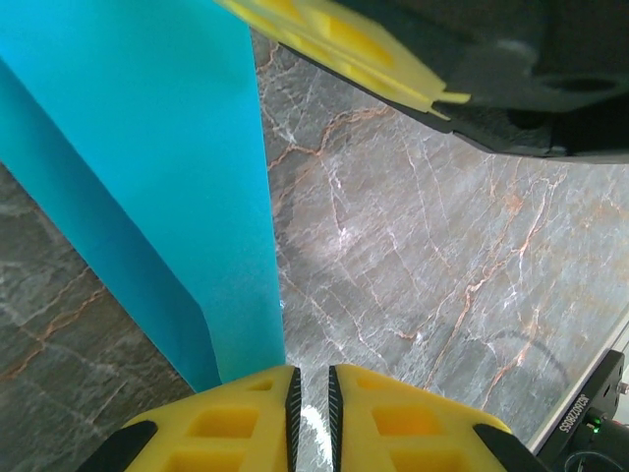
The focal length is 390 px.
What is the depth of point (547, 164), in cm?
18.7
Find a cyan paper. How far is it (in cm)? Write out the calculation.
Position in the image: (147, 167)
Edges: (37, 202), (268, 178)
Size in pixels = sqrt((268 - 37)^2 + (202 - 178)^2) = 232 px
True size: about 4.3 cm
Depth = focal length * true size / size in pixels = 390 * 4.3 / 232 = 7.2 cm
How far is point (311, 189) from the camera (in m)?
0.10
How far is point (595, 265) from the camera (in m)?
0.27
